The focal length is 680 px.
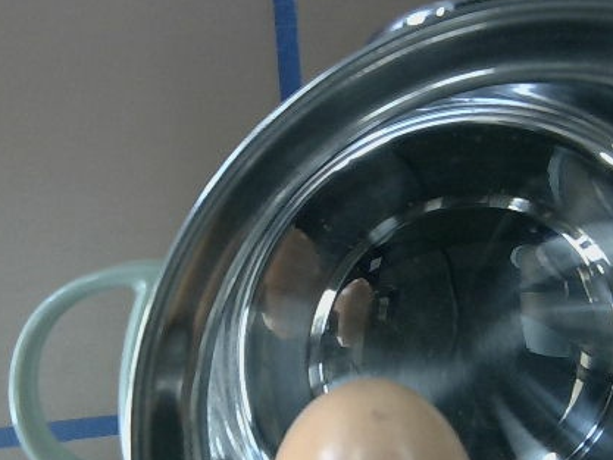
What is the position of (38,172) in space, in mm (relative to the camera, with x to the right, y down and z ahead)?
(-121, -26, 313)

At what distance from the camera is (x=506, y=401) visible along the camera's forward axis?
0.291m

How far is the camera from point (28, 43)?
0.308 m

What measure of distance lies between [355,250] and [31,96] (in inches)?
6.33

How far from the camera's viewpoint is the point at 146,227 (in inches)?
12.41

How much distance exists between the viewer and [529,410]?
0.291 metres

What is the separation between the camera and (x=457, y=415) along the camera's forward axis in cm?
29.2

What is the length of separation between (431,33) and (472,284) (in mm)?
136

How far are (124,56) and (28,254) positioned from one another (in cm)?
10.0

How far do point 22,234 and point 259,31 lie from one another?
14.2 cm

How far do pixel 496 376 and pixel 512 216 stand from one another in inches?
2.75

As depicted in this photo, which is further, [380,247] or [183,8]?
[183,8]

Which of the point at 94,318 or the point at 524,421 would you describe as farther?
the point at 94,318

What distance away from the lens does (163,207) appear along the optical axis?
12.39 inches

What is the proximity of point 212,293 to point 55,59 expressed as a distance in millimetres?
170

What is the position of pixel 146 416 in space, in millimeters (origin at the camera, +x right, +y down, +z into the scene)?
(-45, 52, 189)

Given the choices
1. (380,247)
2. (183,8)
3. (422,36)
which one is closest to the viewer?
(422,36)

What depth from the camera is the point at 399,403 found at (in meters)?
0.143

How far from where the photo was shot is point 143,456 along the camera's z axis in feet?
0.619

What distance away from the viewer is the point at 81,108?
311 millimetres

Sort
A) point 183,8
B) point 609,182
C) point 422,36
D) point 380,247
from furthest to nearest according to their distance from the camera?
point 183,8 → point 380,247 → point 609,182 → point 422,36

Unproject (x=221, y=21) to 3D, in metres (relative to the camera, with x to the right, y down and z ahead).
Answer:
(-0.038, -0.092, 0.309)

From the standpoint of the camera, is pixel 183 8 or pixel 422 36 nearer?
pixel 422 36
